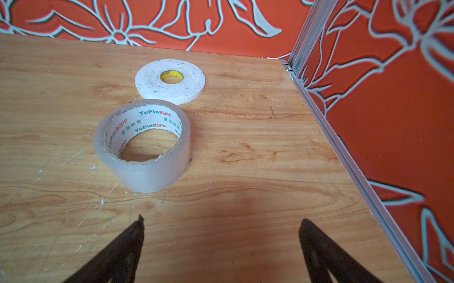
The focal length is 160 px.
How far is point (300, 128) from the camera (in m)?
0.28
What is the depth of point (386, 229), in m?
0.22
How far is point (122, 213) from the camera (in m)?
0.16
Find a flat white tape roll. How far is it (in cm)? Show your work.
Location: (147, 81)
Edge pixels: (136, 74), (203, 87)
Size in pixels = sqrt((203 - 136)^2 + (87 - 74)^2) = 68 px
Real size ≈ 12.7 cm
Depth = focal length * real size / size in pixels = 160 * 12.7 / 68 = 29.9 cm
